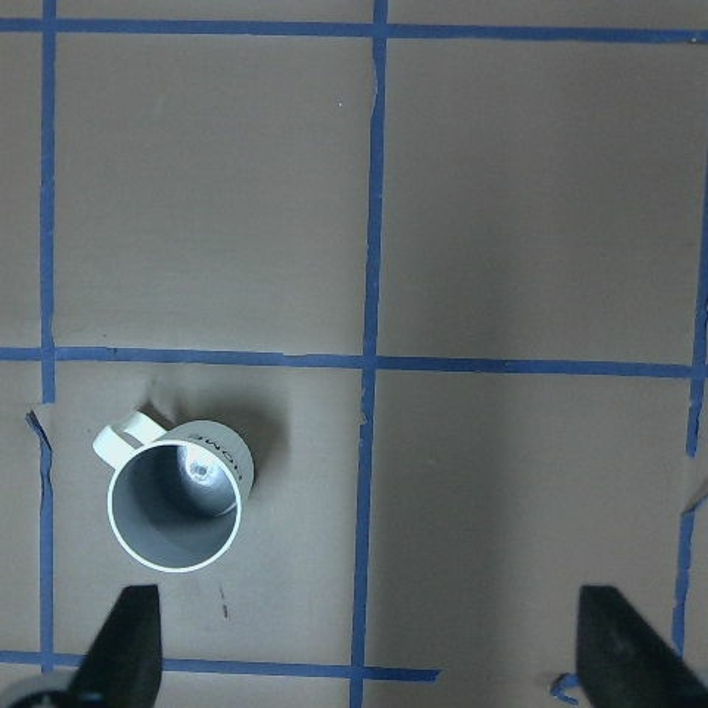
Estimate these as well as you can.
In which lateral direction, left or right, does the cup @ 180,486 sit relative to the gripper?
Left
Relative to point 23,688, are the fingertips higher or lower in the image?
Higher
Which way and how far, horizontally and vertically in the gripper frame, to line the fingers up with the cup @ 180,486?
0.114 meters left; 0.081 meters down
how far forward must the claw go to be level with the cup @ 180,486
0.351 meters
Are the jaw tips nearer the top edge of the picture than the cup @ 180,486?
No
